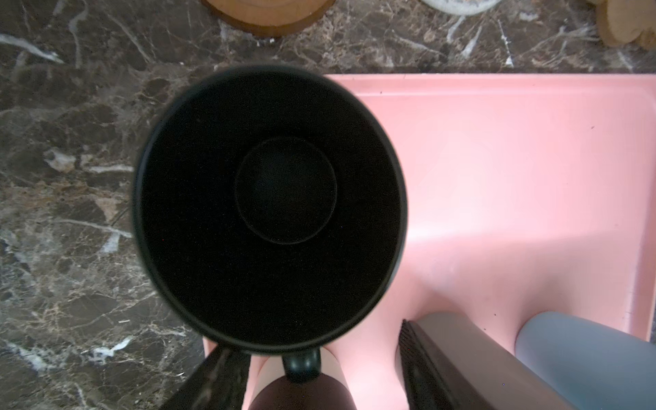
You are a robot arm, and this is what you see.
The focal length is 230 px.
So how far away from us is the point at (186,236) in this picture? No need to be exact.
8 cm.
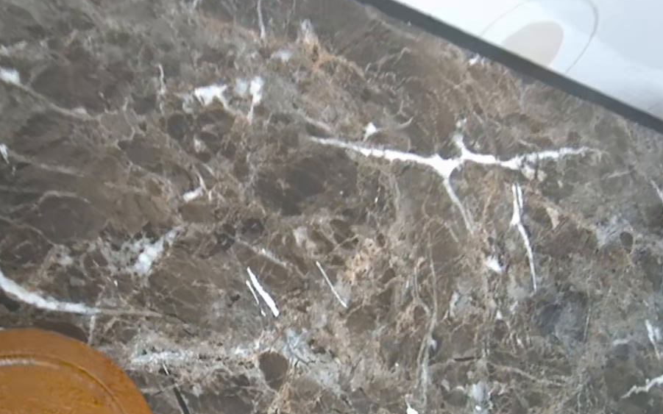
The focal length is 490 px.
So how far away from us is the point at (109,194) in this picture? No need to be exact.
21 cm.
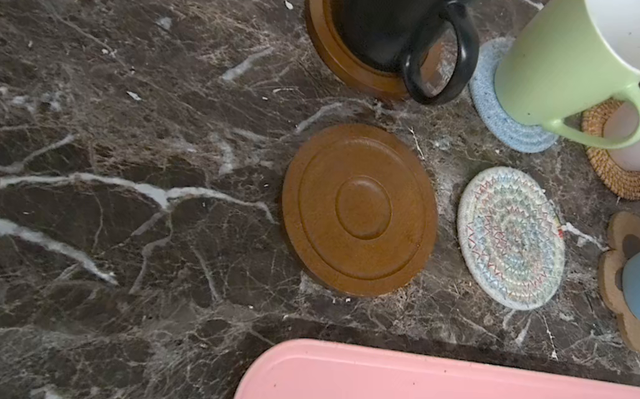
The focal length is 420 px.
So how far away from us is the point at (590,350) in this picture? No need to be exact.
31 cm.
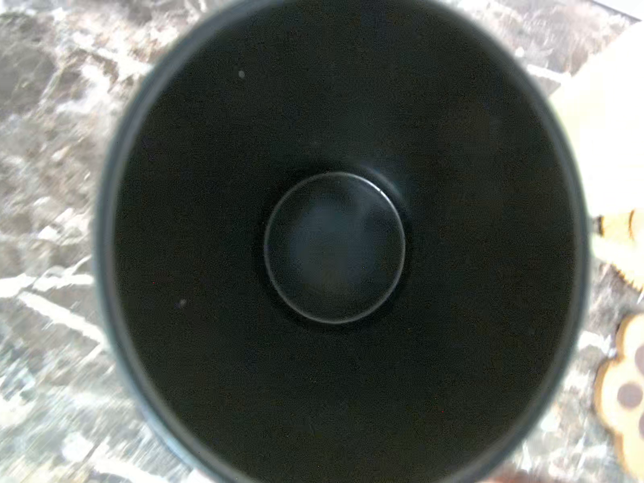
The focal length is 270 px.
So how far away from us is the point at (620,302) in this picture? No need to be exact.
22 cm.
